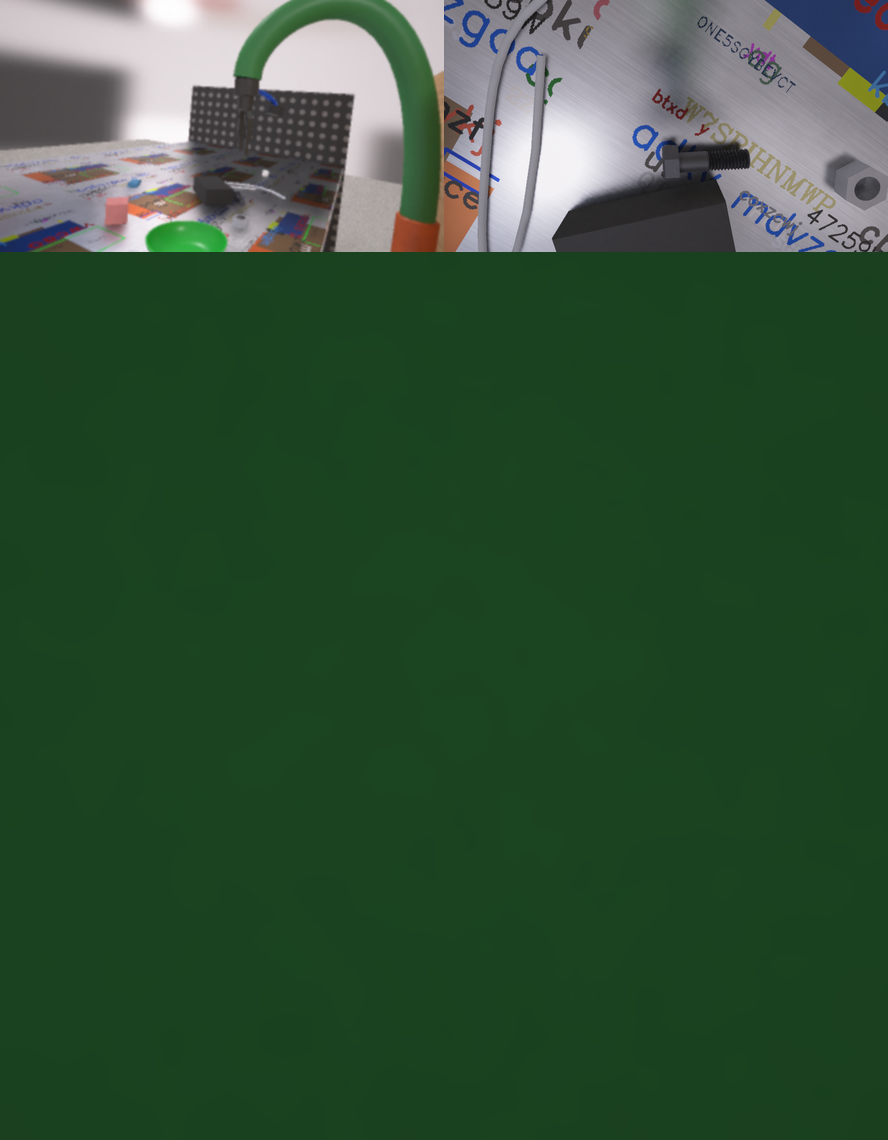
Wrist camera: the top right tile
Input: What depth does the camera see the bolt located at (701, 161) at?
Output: That's 23.0 centimetres.
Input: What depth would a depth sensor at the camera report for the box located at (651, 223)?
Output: About 21.6 centimetres from the camera.
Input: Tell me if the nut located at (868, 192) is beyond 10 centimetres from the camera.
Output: yep
